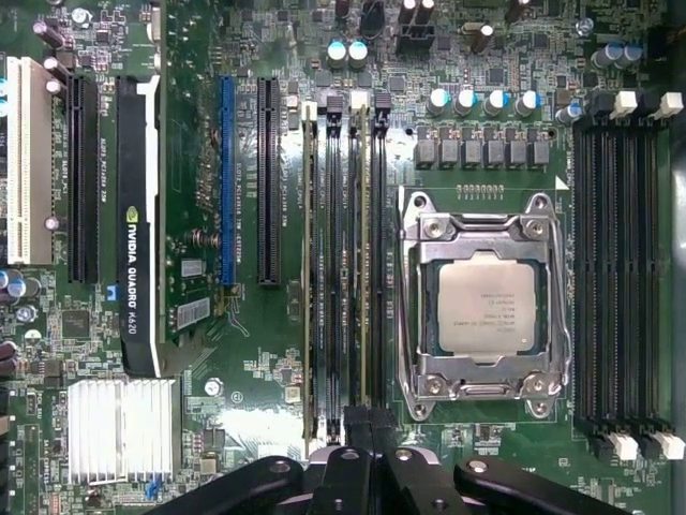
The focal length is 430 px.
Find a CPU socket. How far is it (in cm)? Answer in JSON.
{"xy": [485, 305], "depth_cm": 18.6}
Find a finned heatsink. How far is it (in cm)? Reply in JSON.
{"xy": [121, 429], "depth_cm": 17.9}
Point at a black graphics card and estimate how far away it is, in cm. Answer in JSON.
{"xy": [139, 215], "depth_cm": 12.1}
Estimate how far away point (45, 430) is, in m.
0.188
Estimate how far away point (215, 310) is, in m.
0.172
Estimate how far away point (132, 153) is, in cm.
12.1
